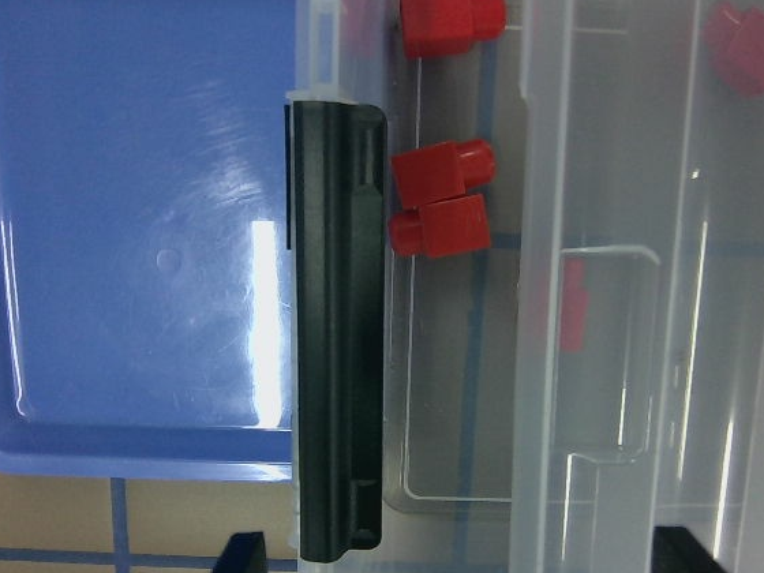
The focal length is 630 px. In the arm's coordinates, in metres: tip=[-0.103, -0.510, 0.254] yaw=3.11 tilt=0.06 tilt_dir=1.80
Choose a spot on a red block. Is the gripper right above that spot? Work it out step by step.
Red block: at (444, 19)
Spot straight below the gripper: (422, 342)
Error right in the picture ≈ 0.011 m
Error up in the picture ≈ 0.179 m
Picture right, in the arm's axes = (cos(yaw), sin(yaw)) = (cos(3.11), sin(3.11)) = (-1.000, 0.032)
Picture up, in the arm's axes = (-sin(yaw), cos(yaw)) = (-0.032, -1.000)
Move = error right × picture right + error up × picture up = 0.011 × (-1.000, 0.032) + 0.179 × (-0.032, -1.000) = (-0.017, -0.179) m
Target = tip + move = (-0.103, -0.510) + (-0.017, -0.179) = (-0.120, -0.689) m
Length of the move = √((-0.017)² + (-0.179)²) = 0.180 m
Lined up (within 0.02 m)? 0.180 ≥ 0.02, so no
